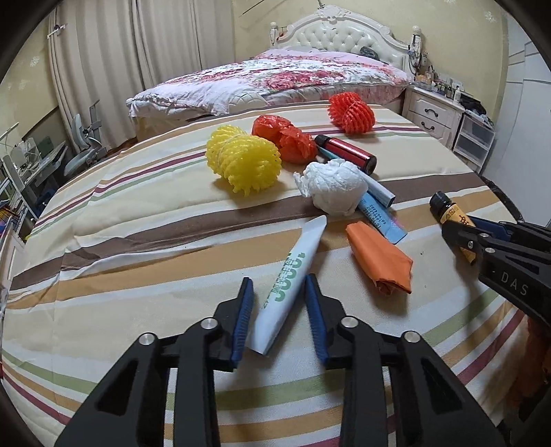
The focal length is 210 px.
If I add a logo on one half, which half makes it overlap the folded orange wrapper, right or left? right
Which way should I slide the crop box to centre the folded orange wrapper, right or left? right
